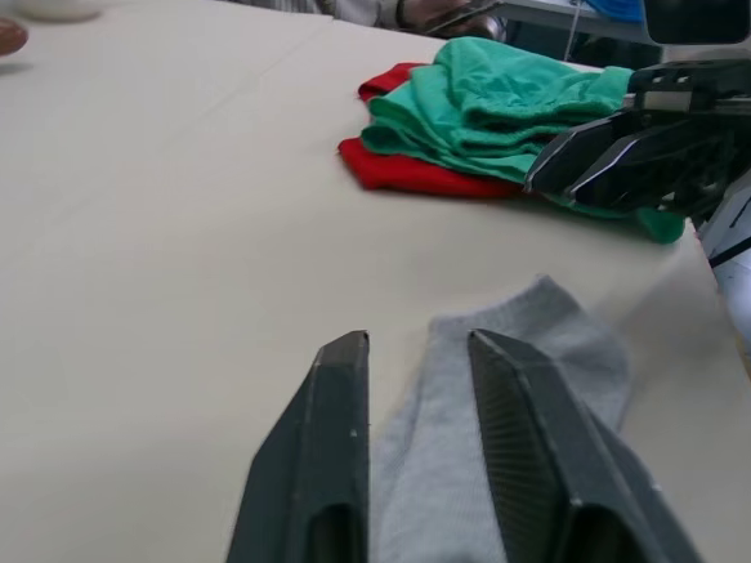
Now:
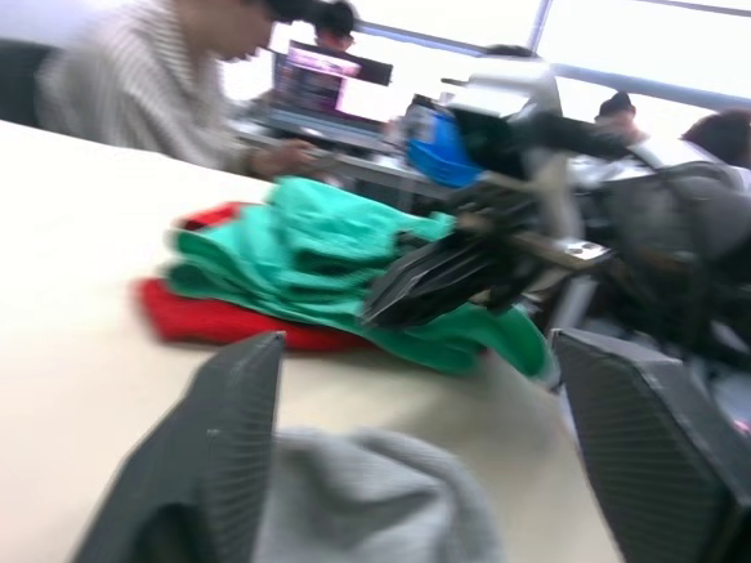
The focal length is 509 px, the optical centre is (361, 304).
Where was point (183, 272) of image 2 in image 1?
[373, 132]
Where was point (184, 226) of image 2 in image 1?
[366, 91]
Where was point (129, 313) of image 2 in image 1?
[334, 168]
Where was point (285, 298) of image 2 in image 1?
[459, 153]
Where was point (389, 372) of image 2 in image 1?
[544, 216]
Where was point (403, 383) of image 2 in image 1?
[556, 225]
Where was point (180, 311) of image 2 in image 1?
[376, 165]
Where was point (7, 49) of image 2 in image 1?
out of view
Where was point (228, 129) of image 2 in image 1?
out of view
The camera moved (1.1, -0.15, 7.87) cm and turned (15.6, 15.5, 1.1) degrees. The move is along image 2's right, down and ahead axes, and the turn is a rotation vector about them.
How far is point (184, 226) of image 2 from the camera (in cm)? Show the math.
Match in image 1: (366, 91)
Lens distortion: small
With the camera's turn undone = (366, 91) rotated by (-15.6, -15.5, -1.1) degrees = (226, 238)
Shift in x = 226 − 184 = 42 px
Pixels from centre = 226 − 361 = -135 px
Depth = (focal length × move right − pixels from centre × move ahead) / shift = (509 × 1.1 − (-135) × 7.87) / 42 = (559.9 − (-1062.45)) / 42 = 1622.35 / 42 = 38.6 cm
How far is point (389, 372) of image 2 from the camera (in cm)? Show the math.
Match in image 1: (544, 216)
Lens distortion: small
With the camera's turn undone = (544, 216) rotated by (-15.6, -15.5, -1.1) degrees = (397, 355)
Shift in y = 355 − 372 = -17 px
Pixels from centre = 355 − 304 = 51 px
Depth = (focal length × move down − pixels from centre × move ahead) / shift = (509 × (-0.15) − 51 × 7.87) / (-17) = (-76.35 − 401.37) / (-17) = -477.72 / (-17) = 28.1 cm
